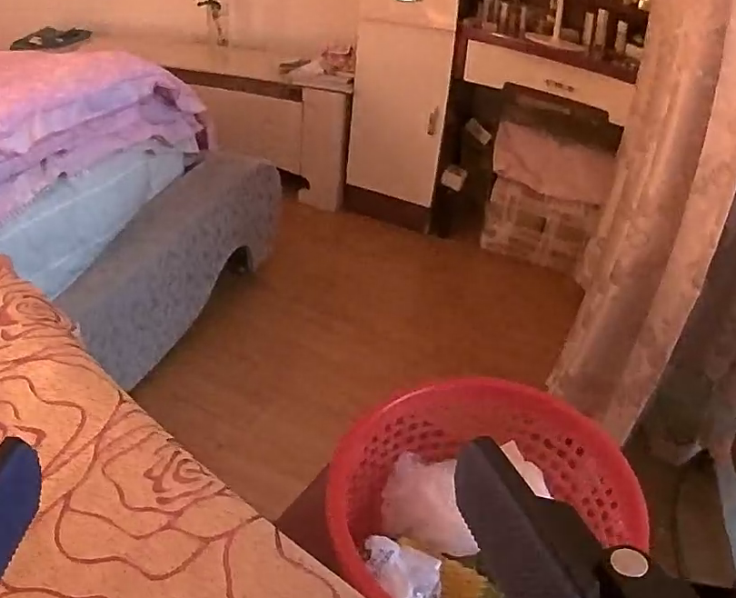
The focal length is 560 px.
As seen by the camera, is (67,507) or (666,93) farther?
(666,93)

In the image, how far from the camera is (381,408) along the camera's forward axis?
360 mm

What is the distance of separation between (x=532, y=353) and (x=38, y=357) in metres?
1.196

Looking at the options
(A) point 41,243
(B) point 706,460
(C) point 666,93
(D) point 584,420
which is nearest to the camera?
(D) point 584,420

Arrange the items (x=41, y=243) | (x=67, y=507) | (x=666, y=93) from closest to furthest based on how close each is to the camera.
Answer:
(x=67, y=507) < (x=666, y=93) < (x=41, y=243)

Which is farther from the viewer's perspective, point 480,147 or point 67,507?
point 480,147

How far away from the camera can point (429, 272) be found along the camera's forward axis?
61.31 inches

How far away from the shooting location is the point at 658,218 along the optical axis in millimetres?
743

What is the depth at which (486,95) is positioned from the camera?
1727 mm

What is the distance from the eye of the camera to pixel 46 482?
223mm

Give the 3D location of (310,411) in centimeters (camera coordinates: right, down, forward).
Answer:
(-11.0, 22.1, 109.1)

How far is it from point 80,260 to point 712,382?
46.10 inches

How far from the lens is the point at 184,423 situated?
101.4cm

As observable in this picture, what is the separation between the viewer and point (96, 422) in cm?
25.7

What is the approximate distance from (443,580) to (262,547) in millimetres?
190

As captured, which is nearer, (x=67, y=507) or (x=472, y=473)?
(x=472, y=473)

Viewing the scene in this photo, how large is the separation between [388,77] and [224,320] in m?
0.805

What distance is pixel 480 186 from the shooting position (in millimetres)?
1694

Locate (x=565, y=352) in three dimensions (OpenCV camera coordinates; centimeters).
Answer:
(39.0, 10.1, 104.7)

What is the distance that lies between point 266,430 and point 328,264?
1.949 ft

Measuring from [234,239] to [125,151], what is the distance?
0.337 metres

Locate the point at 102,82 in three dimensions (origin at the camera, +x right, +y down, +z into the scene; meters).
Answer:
(-0.482, -0.414, 0.910)

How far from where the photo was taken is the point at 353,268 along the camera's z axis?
152.1cm
